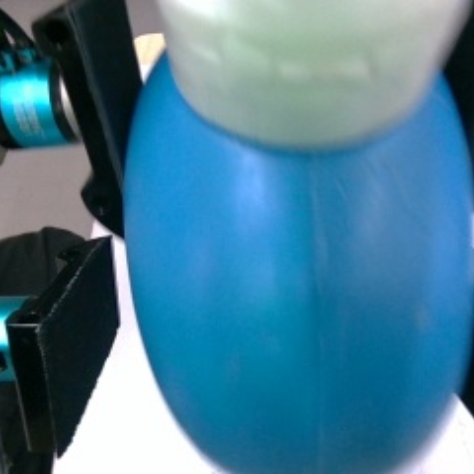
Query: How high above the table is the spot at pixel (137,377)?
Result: 0 millimeters.
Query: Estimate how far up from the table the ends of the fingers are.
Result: 243 millimeters.
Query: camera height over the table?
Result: 344 millimeters.
